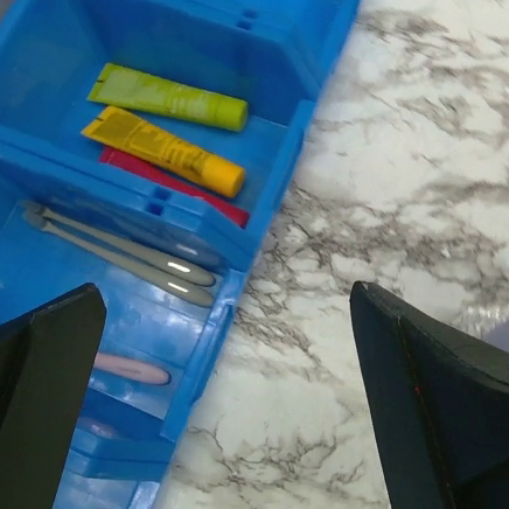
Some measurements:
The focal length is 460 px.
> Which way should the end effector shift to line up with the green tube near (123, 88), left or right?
left
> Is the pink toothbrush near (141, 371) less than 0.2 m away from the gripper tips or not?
No
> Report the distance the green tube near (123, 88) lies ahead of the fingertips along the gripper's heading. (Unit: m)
0.300
